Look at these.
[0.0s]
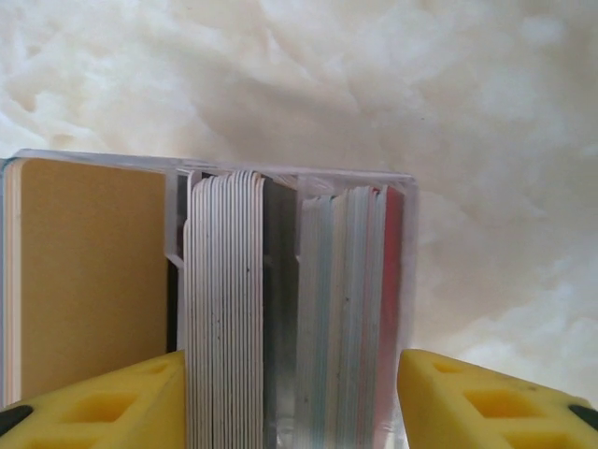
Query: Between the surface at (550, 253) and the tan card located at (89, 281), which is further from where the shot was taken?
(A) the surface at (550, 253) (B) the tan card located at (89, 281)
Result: (A)
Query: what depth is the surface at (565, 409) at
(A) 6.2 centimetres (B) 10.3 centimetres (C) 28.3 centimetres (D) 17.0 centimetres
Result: (A)
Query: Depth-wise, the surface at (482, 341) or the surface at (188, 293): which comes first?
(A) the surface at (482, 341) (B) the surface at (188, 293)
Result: (B)
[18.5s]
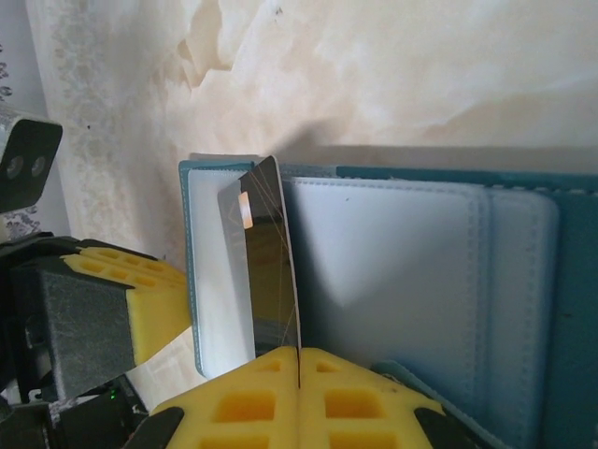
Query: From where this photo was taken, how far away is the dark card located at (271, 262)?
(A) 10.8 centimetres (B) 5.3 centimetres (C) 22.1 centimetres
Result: (A)
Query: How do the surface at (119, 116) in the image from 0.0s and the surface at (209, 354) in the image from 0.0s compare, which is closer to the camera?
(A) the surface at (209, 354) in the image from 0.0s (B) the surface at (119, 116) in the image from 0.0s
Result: (A)
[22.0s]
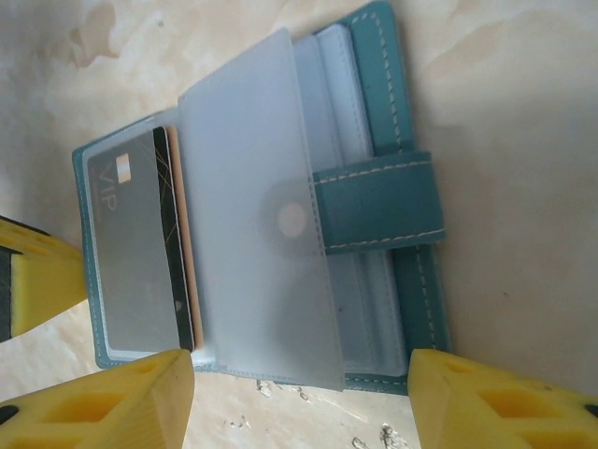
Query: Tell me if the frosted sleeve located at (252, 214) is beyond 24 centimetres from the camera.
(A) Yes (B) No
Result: (B)
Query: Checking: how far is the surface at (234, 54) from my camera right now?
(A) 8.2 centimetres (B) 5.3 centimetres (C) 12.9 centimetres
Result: (C)
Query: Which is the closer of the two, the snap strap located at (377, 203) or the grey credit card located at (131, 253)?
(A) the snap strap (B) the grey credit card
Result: (A)
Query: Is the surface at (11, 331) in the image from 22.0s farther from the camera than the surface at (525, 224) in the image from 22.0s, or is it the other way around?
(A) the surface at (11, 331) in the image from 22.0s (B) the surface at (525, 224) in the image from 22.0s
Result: (A)
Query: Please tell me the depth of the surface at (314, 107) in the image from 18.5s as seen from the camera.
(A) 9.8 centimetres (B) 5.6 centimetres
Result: (A)
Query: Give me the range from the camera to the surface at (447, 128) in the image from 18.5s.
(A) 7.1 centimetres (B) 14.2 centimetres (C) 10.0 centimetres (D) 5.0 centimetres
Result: (A)
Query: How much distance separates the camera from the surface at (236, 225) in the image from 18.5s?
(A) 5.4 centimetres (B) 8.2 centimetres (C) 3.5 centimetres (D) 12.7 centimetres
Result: (D)
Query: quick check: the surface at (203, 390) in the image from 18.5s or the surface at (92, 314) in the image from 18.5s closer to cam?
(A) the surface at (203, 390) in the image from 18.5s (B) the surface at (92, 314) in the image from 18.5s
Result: (A)
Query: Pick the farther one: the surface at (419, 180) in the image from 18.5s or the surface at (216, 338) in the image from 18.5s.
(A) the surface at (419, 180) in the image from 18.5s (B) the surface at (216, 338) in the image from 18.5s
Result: (B)
